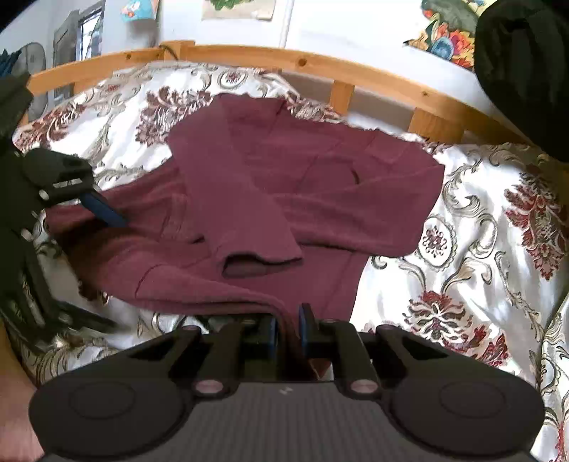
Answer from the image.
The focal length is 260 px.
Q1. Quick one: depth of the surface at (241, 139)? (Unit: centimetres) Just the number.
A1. 42.6

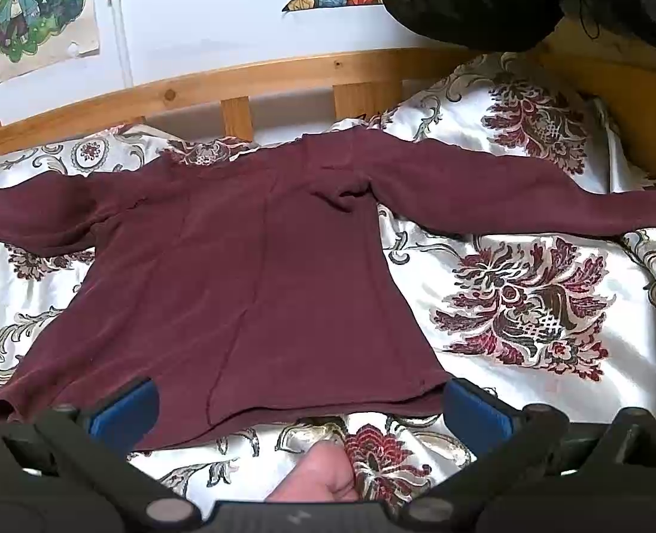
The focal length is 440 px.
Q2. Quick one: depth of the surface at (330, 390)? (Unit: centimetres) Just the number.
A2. 27.4

